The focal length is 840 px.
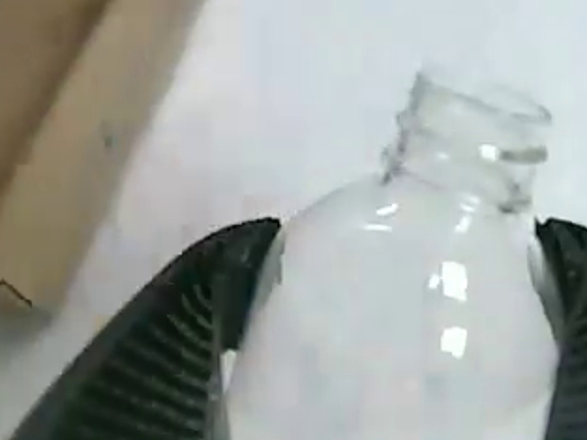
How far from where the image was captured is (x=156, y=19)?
0.252 m

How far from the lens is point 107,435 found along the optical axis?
0.092 meters

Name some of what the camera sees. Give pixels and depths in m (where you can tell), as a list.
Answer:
- box [38, 154]: 0.210 m
- clear bottle [421, 341]

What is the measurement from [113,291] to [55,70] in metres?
0.078

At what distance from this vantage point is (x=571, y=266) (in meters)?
0.117

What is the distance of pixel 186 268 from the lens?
0.395 ft

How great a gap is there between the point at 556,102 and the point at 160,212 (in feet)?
0.440

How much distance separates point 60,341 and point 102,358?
0.498 feet

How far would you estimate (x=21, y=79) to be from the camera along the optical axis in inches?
11.04

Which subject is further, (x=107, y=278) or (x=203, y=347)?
(x=107, y=278)

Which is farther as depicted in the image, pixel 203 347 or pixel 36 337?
pixel 36 337

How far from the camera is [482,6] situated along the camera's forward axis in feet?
0.962

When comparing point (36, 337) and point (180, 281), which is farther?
point (36, 337)

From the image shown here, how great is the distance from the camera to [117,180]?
10.36 inches

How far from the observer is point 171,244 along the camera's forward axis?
0.847 ft

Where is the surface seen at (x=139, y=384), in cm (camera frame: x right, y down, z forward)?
(-1.7, 1.8, 10.0)

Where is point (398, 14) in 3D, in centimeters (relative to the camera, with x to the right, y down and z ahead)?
(3.7, -7.3, 29.2)

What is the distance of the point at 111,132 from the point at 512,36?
140 millimetres
